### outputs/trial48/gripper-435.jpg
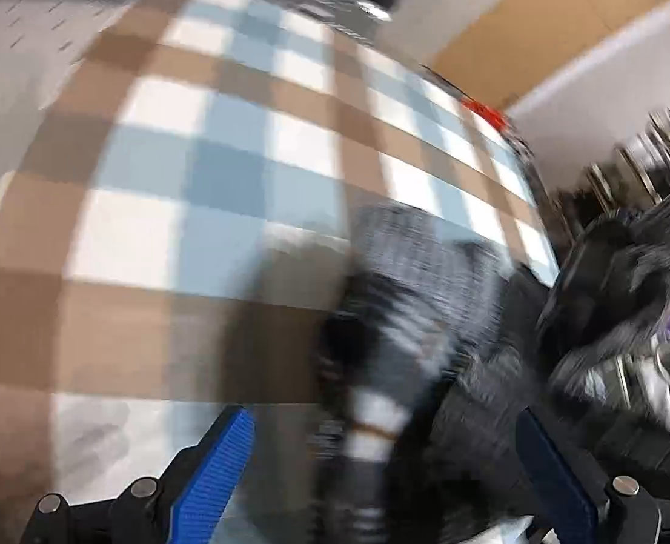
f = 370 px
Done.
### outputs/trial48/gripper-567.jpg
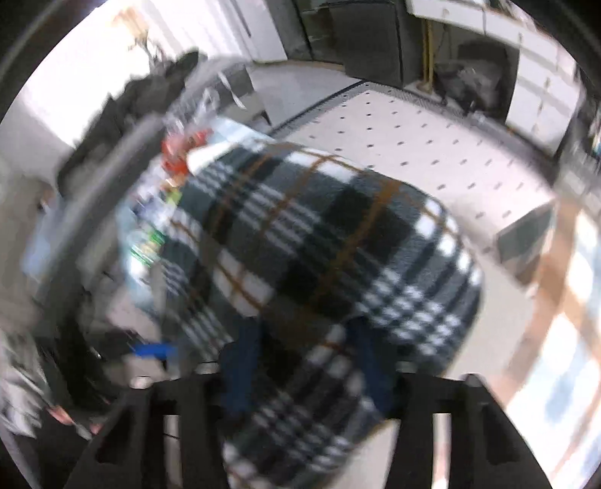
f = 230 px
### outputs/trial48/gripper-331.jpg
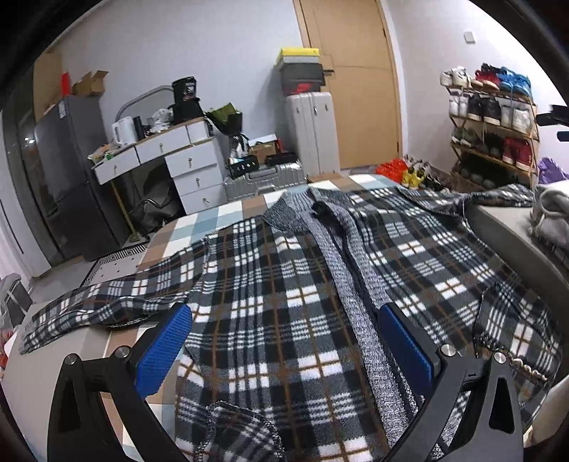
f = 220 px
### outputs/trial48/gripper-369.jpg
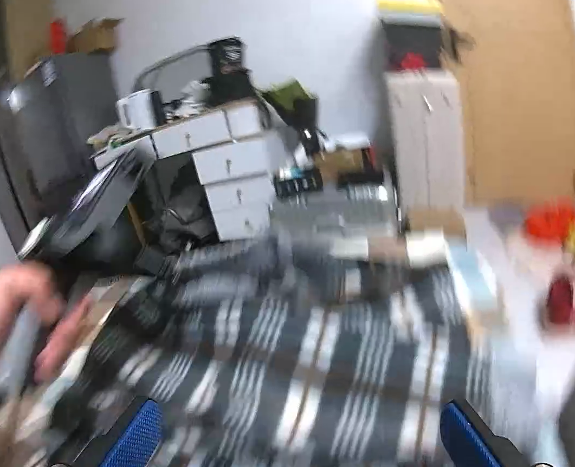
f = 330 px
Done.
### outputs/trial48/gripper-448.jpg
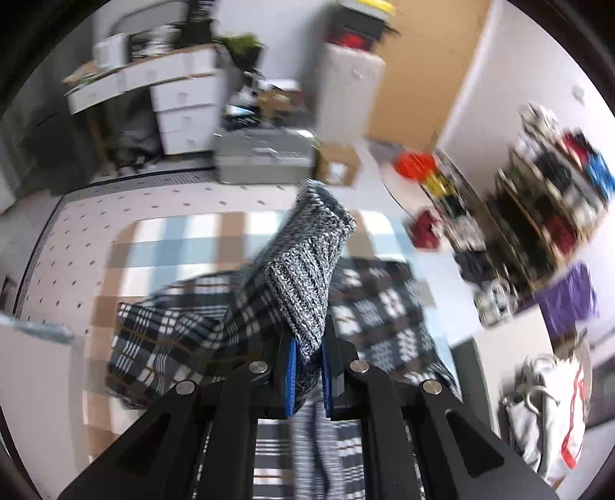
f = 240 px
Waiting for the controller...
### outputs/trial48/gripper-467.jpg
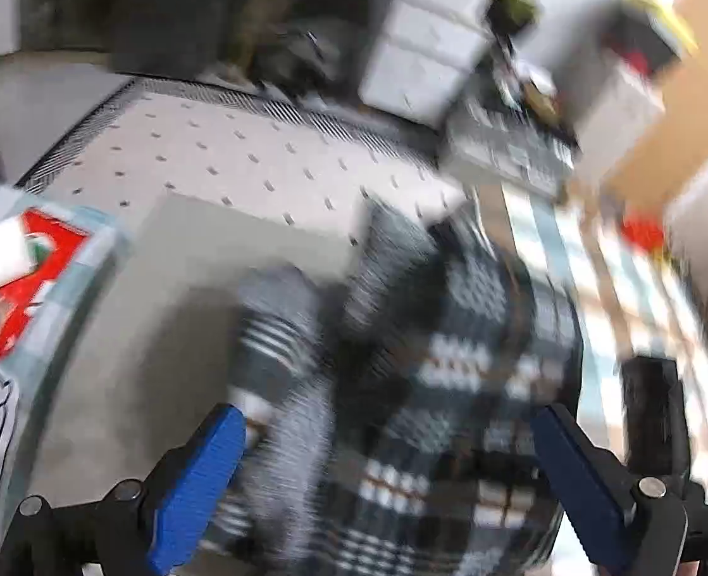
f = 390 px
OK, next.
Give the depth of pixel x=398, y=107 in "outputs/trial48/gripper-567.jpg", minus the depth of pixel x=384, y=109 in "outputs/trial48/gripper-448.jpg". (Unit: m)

-0.43m

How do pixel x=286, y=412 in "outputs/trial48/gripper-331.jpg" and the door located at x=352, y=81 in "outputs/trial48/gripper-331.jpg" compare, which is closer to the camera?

pixel x=286, y=412 in "outputs/trial48/gripper-331.jpg"

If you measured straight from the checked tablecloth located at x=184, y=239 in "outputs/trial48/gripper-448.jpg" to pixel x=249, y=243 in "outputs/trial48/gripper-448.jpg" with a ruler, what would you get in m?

about 0.12m

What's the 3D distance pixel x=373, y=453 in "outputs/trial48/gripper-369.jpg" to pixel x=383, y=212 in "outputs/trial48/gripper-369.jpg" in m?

about 0.97m

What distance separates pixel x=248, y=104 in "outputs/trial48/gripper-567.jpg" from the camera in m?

about 0.99m

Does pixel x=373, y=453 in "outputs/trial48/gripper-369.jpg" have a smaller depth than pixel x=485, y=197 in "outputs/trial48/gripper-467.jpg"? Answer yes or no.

yes

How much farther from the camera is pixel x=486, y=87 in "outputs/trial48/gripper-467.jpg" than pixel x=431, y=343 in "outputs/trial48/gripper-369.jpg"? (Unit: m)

0.85m

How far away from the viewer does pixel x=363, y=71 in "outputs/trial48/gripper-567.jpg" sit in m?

about 1.21m

